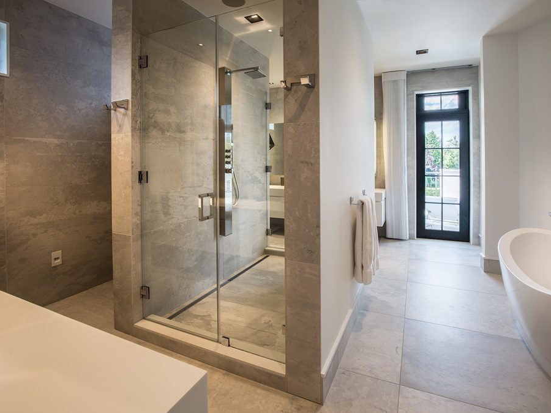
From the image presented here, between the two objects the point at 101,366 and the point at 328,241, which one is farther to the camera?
the point at 328,241

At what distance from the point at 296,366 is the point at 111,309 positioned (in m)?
1.90

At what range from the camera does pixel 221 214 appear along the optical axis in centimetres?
206

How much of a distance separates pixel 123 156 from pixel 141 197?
0.31 meters

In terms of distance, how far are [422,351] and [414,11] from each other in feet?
9.97

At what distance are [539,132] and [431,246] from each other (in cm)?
215

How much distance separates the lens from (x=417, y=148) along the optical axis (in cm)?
508

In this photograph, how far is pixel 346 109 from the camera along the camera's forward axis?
2.20m

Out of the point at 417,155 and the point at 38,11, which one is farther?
the point at 417,155

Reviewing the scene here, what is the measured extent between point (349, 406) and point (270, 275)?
0.82 meters

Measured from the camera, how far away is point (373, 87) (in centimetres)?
338

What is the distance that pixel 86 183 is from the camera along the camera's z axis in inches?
124

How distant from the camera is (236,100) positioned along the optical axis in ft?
6.45

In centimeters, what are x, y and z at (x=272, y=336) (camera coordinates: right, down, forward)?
(-2, 80, 189)

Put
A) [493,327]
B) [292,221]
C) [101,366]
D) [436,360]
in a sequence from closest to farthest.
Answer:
[101,366], [292,221], [436,360], [493,327]

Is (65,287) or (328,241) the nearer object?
(328,241)

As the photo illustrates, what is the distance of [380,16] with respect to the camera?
3010 millimetres

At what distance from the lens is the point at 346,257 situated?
7.30 ft

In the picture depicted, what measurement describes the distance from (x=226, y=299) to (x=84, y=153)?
223 cm

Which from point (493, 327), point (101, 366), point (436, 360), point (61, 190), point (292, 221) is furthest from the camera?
point (61, 190)

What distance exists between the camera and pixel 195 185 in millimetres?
2178

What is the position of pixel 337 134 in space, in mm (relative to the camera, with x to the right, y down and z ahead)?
(390, -452, 1922)

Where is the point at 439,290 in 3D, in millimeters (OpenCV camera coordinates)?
(1678, 855, 3071)
